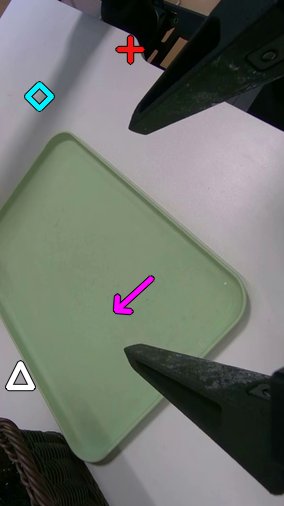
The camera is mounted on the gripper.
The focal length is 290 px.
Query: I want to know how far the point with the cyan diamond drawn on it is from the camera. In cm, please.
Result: 49.7 cm
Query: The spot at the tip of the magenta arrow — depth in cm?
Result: 34.0 cm
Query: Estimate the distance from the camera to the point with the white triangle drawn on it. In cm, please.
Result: 39.4 cm
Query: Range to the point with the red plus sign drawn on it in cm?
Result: 41.6 cm
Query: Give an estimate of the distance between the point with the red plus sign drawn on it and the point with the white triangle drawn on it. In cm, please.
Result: 49.2 cm
